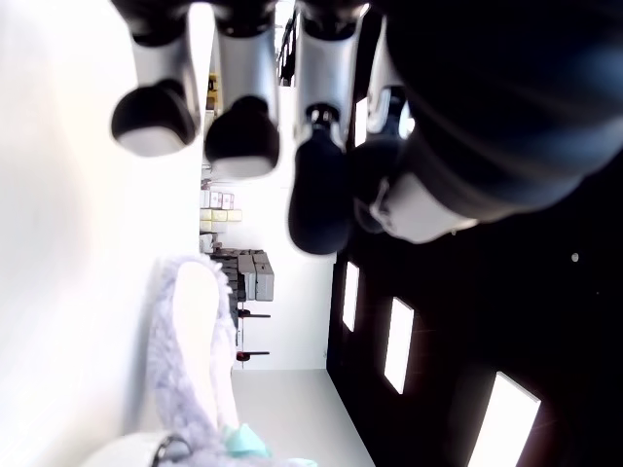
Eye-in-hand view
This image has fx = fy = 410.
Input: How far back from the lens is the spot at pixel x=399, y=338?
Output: ~263.5 cm
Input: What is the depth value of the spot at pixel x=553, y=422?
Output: ~136.3 cm
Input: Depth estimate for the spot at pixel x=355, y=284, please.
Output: ~329.7 cm
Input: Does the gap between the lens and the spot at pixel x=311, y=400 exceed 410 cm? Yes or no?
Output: no
